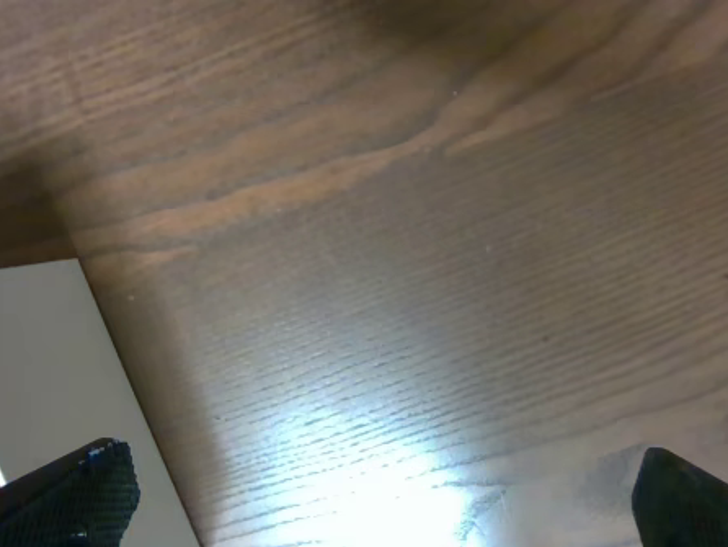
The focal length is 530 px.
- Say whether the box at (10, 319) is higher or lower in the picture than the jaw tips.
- higher
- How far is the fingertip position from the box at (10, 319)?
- 193 millimeters
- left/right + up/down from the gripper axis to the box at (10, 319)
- left by 150 millimeters and down by 28 millimeters
